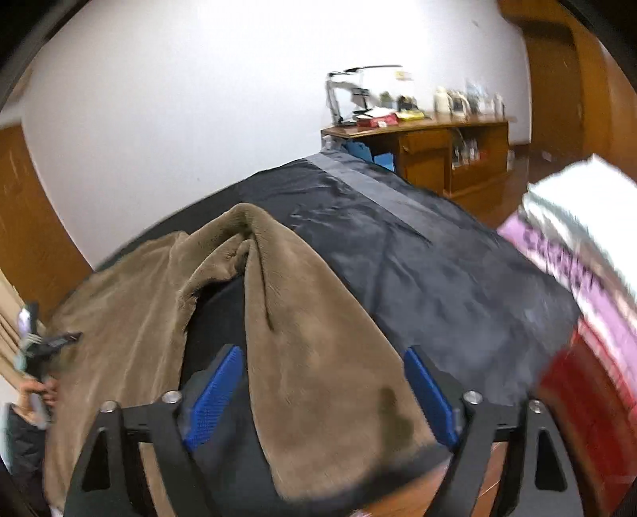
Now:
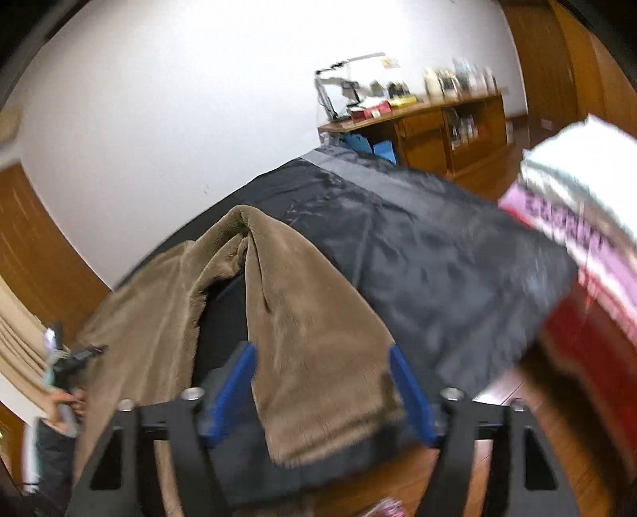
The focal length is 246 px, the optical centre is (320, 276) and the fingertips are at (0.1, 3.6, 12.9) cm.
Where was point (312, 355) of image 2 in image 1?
[323, 385]
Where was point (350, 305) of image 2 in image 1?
[364, 332]
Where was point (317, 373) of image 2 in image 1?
[329, 405]
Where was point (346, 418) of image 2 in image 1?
[360, 455]
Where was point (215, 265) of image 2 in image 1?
[211, 265]
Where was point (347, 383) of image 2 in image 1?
[361, 418]
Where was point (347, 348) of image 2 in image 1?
[361, 382]
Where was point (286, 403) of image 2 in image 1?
[295, 436]
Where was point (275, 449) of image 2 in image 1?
[285, 488]
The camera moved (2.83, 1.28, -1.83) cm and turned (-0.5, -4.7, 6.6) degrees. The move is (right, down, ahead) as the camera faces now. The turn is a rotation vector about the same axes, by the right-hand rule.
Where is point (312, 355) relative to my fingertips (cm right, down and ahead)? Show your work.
In image 1: (323, 385)
Lens distortion: small
Without the rotation = (323, 385) rotated by (0.5, 4.7, -6.6) degrees = (356, 381)
Shift in x = 356 - 312 = 44 px
Pixels from centre = 356 - 320 = 36 px
Depth = (focal length · move right - pixels from centre · move ahead) / shift = (246 · 2.83 - 36 · (-1.83)) / 44 = (696.18 - (-65.88)) / 44 = 762.06 / 44 = 17.3 cm
Right of the camera ≈ -0.5 cm
Down from the camera ≈ 5.8 cm
Offset = (right, down, depth) - fingertips = (-0.5, 5.8, 17.3) - (0.1, 3.6, 12.9) = (-0.6, 2.2, 4.4) cm
Between the fingers? no
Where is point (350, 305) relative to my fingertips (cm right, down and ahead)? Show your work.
In image 1: (364, 332)
Lens distortion: small
Without the rotation = (364, 332) rotated by (0.5, 4.7, -6.6) degrees = (391, 324)
Shift in x = 391 - 350 = 41 px
Pixels from centre = 391 - 320 = 71 px
Depth = (focal length · move right - pixels from centre · move ahead) / shift = (246 · 2.83 - 71 · (-1.83)) / 41 = (696.18 - (-129.93)) / 41 = 826.11 / 41 = 20.1 cm
Right of the camera = (x - centre x) · depth / focal length = (350 - 320) · 20.1 / 246 = 2.5 cm
Down from the camera = (y - centre y) · depth / focal length = (305 - 276) · 20.1 / 246 = 2.4 cm
Offset = (right, down, depth) - fingertips = (2.5, 2.4, 20.1) - (0.1, 3.6, 12.9) = (2.4, -1.2, 7.2) cm
Between the fingers? no
